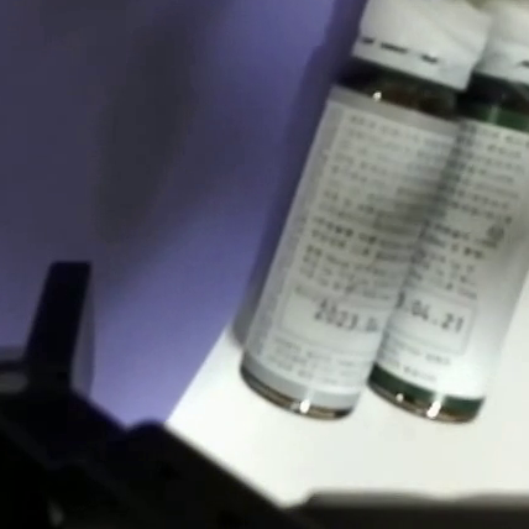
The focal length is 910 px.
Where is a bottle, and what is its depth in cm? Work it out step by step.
Position in the image: (388, 121)
Endpoints: (300, 180), (422, 222)
Size in the image = √((422 - 300)² + (222 - 180)²) = 129 px
Real size ≈ 2.4 cm
Depth = focal length · real size / size in the image = 910 · 2.4 / 129 = 16.9 cm
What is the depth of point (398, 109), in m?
0.164
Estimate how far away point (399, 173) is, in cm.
16.7
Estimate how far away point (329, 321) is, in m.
0.171
